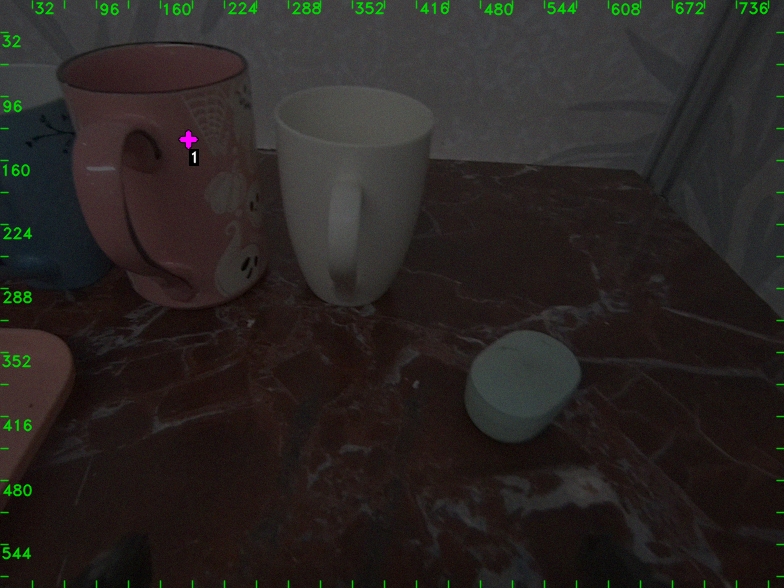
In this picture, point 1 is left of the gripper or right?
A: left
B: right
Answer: A: left
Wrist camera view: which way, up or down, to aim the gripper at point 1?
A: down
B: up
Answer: B: up
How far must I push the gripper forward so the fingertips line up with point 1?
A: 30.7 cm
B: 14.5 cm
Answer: B: 14.5 cm
